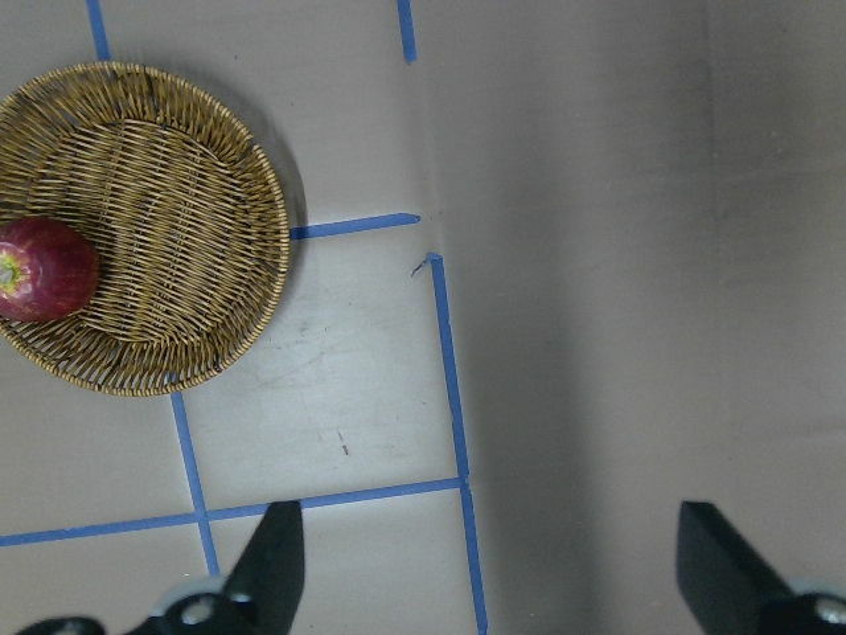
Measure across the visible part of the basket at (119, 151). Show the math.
Actual size ≈ 24.8 cm
Edges: (144, 66), (144, 394)
Apparent size = 394 − 66 = 328 px
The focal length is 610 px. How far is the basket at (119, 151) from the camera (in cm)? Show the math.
Distance = focal length × actual size ÷ apparent size = 610 × 24.8 ÷ 328 = 46.1 cm
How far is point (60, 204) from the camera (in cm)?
49.0
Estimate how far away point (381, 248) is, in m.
0.509
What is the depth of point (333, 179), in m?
0.498
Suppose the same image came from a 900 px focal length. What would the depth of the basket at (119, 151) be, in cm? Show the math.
Distance = focal length × actual size ÷ apparent size = 900 × 24.8 ÷ 328 = 68.0 cm
